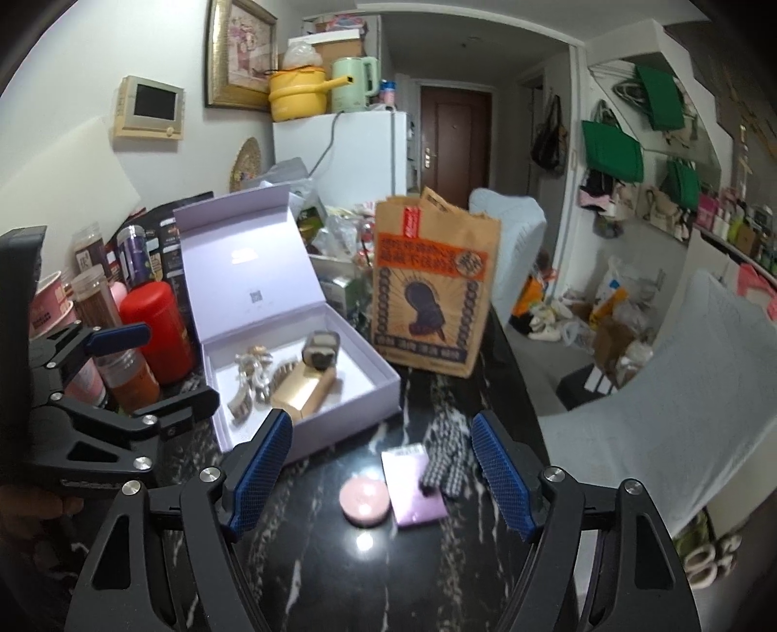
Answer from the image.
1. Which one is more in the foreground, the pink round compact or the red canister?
pink round compact
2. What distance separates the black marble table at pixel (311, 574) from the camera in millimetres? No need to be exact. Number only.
205
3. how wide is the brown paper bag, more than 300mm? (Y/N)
N
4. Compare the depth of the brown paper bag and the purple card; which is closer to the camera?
purple card
